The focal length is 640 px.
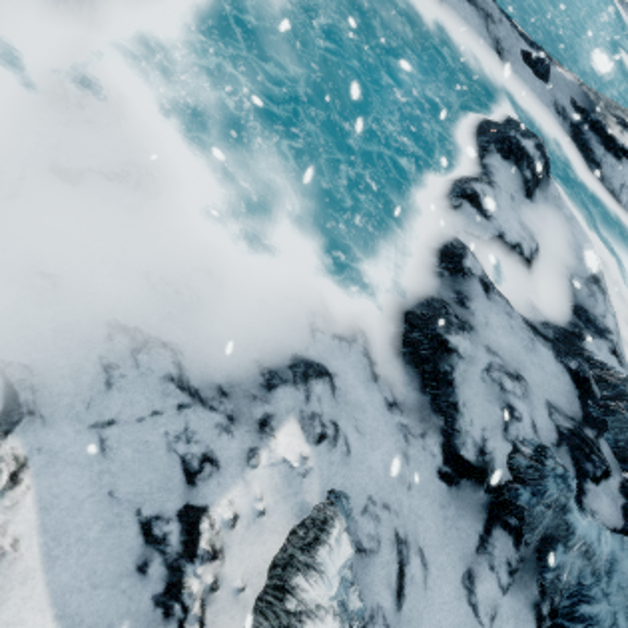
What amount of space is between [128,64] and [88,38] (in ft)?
1.13

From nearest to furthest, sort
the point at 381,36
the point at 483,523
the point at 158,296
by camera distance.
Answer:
the point at 158,296 < the point at 483,523 < the point at 381,36

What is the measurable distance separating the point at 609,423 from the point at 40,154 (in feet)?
18.0

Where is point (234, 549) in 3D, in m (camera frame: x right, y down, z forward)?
(-0.40, 1.16, 3.53)

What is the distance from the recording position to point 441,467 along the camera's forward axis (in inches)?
195

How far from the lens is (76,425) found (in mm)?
3299

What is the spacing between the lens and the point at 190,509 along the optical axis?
342 centimetres

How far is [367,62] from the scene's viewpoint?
733 centimetres

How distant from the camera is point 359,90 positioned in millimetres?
7013

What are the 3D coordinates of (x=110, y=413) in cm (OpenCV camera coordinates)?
(-103, 47, 343)

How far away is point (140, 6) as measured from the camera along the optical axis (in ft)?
15.7

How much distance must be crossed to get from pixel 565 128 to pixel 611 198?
1549mm

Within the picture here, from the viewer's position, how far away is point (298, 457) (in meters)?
4.03

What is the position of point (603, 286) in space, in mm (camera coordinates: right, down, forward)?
(3941, -420, 8557)

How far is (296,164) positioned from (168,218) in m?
1.79

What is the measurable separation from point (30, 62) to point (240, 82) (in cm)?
203

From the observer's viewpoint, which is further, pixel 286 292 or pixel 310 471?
pixel 286 292

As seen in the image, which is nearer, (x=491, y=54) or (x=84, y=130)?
(x=84, y=130)

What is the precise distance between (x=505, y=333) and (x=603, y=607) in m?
2.26

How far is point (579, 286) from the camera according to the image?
8.29m

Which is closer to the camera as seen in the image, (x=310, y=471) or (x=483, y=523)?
(x=310, y=471)

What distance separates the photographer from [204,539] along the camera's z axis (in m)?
3.37

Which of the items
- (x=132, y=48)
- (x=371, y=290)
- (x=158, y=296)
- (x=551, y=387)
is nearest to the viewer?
(x=158, y=296)
